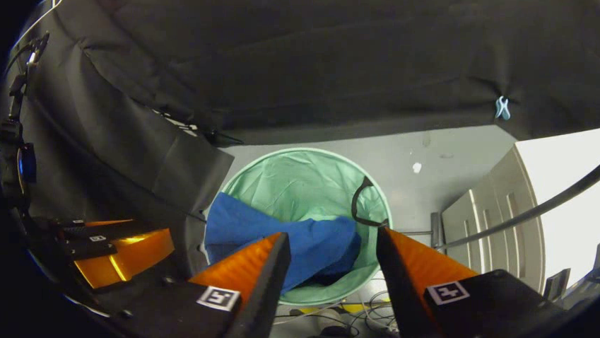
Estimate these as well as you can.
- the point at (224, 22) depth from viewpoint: 514 millimetres.
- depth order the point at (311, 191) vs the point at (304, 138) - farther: The point at (304, 138).
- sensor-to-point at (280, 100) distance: 875 millimetres.
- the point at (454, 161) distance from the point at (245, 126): 1013 millimetres.
